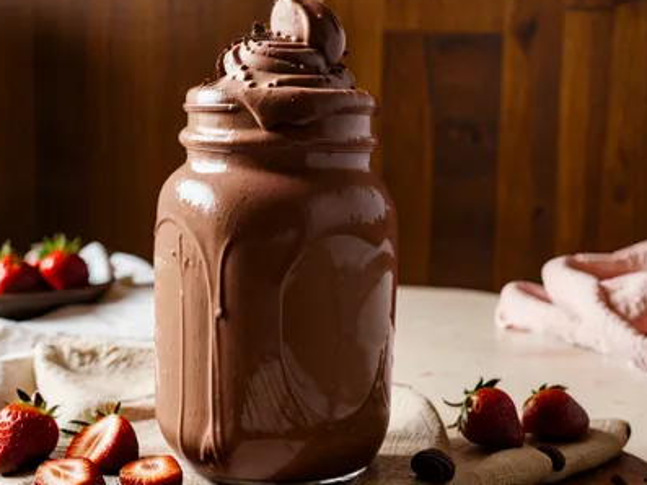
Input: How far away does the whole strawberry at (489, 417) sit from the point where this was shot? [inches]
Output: about 28.9 inches
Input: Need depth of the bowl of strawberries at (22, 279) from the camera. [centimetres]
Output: about 111.9 centimetres
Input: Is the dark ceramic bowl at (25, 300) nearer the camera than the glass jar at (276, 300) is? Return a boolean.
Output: false
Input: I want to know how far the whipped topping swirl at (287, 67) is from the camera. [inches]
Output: about 26.8 inches
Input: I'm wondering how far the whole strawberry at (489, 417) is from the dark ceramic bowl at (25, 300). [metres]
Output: about 0.443 metres
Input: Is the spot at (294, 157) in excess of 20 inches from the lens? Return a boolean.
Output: true
